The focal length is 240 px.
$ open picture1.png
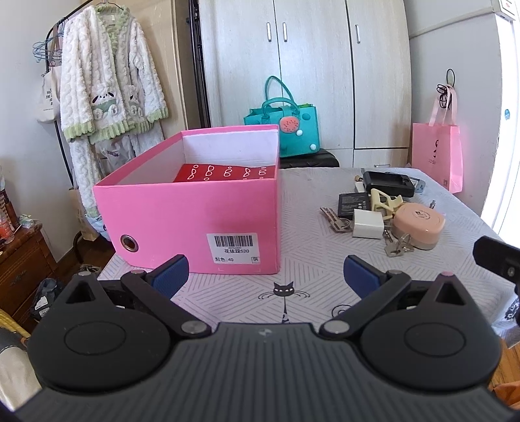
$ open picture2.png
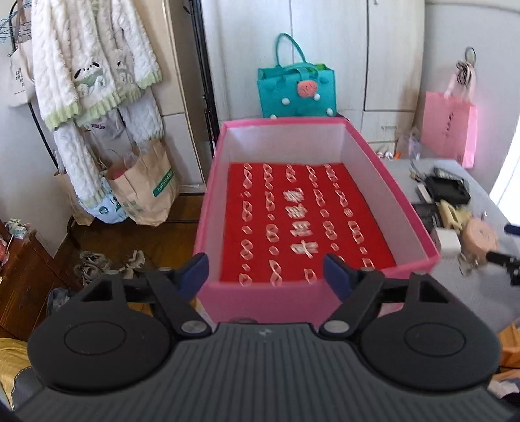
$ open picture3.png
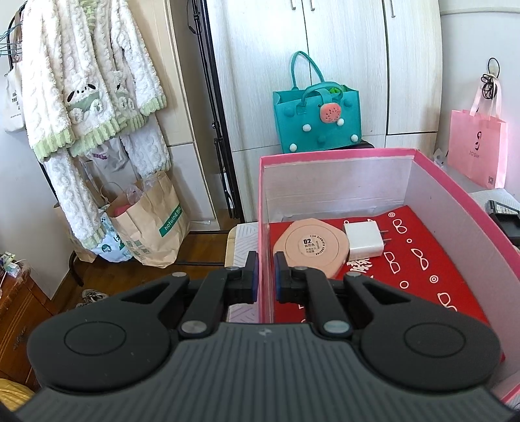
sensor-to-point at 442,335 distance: 4.6 centimetres
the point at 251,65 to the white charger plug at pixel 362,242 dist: 79.3 centimetres
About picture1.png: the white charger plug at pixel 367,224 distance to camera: 29.0 centimetres
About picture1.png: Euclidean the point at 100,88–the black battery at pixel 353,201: 99.2 centimetres
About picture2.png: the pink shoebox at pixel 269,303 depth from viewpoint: 17.5 centimetres
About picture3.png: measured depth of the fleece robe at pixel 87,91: 52.1 centimetres
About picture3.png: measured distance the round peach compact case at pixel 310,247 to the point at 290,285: 15.4 centimetres
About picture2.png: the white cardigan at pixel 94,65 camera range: 56.6 centimetres
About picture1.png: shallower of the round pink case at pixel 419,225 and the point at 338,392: The point at 338,392
